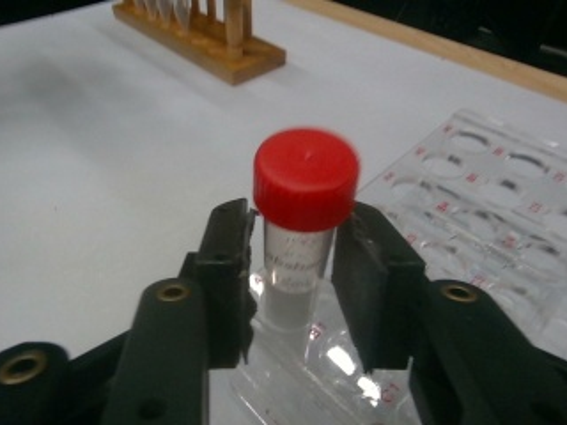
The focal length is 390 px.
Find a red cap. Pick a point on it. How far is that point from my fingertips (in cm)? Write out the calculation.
Where the fingertips would meet: at (285, 234), depth ≈ 11.2 cm
Red cap: at (305, 158), depth ≈ 6.3 cm
Forward = object depth - fingertip depth = 6.3 - 11.2 = -4.9 cm
Right of the fingertips ≈ 0.0 cm
Down from the fingertips ≈ -1.5 cm
Total distance = sqrt(forward^2 + right^2 + down^2) = sqrt((-4.9)^2 + 0.0^2 + (-1.5)^2) = 5.1 cm
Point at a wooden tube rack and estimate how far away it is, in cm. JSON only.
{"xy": [217, 43], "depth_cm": 38.6}
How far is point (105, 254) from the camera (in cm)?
21.9
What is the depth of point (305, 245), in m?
0.068
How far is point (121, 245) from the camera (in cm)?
22.4
